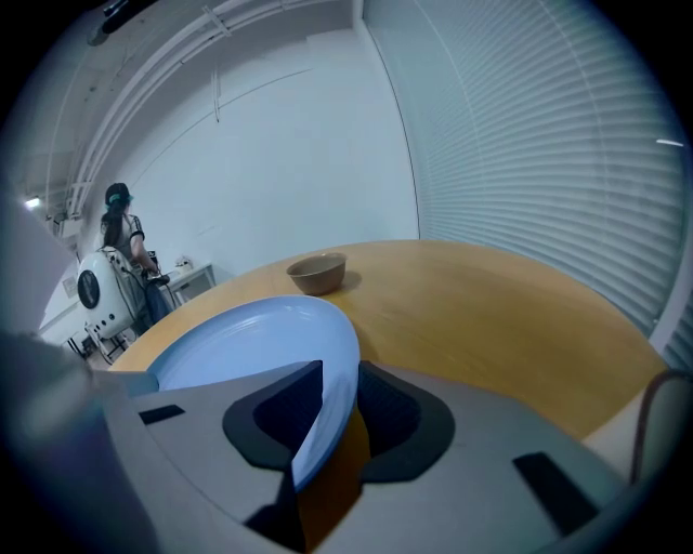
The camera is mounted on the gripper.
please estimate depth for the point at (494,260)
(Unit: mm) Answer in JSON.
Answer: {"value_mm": 267}
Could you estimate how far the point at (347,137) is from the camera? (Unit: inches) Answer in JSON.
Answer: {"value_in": 37}
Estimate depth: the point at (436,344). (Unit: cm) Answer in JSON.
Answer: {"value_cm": 14}
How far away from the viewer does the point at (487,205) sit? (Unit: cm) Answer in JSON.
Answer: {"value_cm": 39}
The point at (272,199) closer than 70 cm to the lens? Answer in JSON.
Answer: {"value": false}
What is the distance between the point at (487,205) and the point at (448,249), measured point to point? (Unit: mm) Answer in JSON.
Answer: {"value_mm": 247}
